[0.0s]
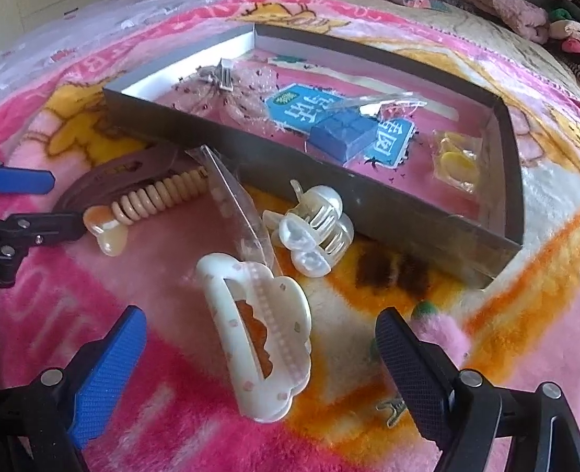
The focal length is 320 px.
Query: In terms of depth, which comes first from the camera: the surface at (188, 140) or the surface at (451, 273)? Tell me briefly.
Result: The surface at (451, 273).
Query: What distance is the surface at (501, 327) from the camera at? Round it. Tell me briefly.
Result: 0.14 m.
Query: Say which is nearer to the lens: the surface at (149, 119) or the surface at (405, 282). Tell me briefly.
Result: The surface at (405, 282), I think.
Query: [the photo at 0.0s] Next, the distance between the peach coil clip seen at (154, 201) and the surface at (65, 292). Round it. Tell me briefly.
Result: Around 0.08 m, point to point.
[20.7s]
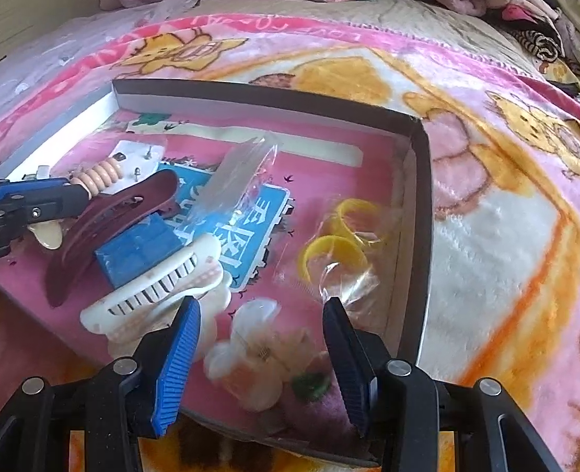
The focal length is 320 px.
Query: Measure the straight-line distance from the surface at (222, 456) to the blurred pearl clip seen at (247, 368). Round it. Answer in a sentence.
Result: That's roughly 0.05 m.
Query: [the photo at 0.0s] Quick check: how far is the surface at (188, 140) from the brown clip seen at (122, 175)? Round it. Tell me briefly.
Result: Just about 0.05 m.
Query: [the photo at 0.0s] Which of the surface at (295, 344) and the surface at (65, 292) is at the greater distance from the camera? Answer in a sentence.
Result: The surface at (65, 292) is farther.
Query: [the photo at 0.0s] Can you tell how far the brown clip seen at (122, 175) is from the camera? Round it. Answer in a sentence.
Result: It's about 0.18 m away.
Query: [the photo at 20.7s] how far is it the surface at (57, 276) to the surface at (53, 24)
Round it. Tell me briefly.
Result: Just about 2.67 m.
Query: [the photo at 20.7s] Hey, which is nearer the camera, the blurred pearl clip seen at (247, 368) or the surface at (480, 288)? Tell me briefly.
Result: The blurred pearl clip seen at (247, 368).
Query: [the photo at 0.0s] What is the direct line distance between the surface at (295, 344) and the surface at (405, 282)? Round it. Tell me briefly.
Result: About 0.08 m apart.
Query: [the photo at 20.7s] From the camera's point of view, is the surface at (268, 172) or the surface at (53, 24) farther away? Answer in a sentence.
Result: The surface at (53, 24) is the farther one.
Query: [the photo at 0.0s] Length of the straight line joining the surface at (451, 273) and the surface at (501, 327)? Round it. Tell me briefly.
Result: About 0.04 m, straight-line.
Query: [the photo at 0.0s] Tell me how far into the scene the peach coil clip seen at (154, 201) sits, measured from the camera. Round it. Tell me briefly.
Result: 0.17 m.
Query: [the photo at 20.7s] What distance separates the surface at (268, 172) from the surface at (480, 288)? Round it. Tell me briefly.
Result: About 0.16 m, straight-line.
